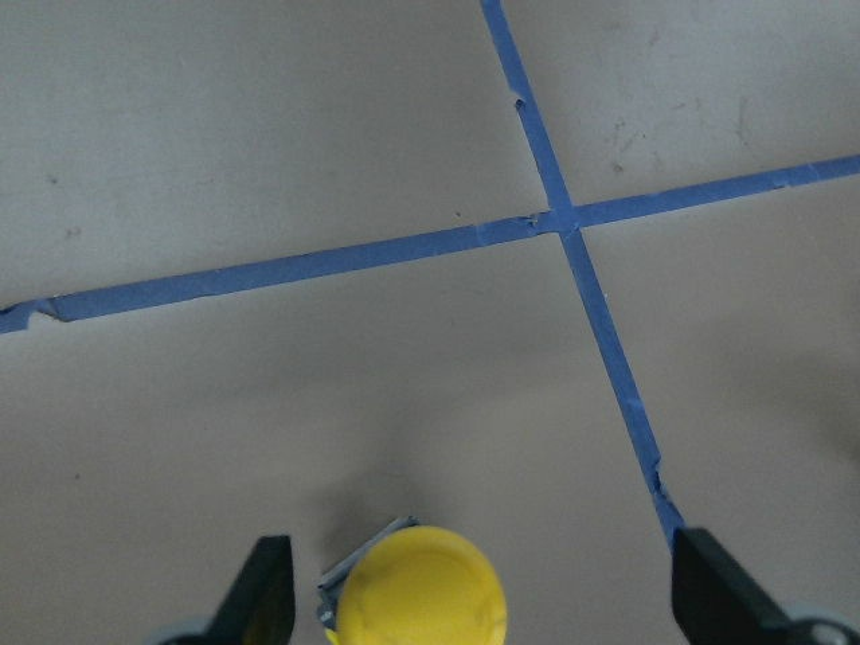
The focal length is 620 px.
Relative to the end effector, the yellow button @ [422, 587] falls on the left.
